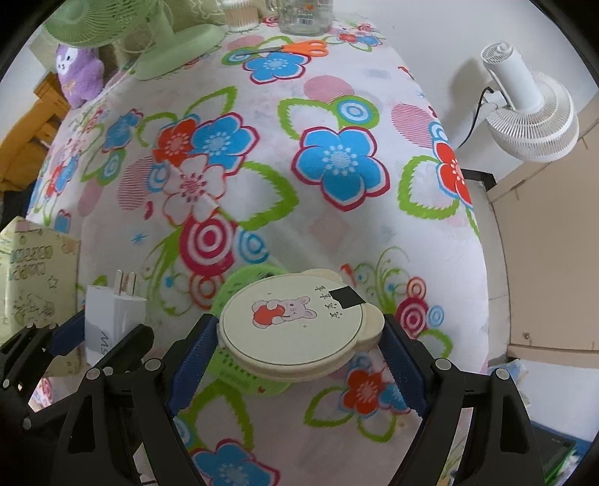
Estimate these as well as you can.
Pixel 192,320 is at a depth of 15.7 centimetres.
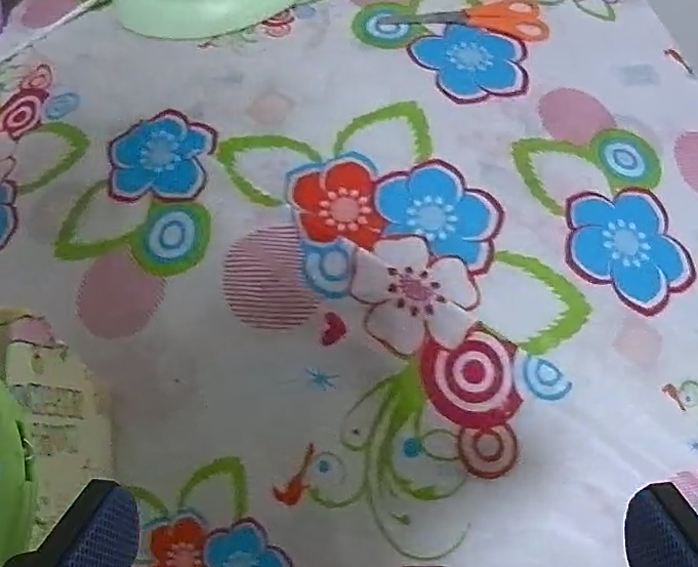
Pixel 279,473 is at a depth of 28.3 centimetres.
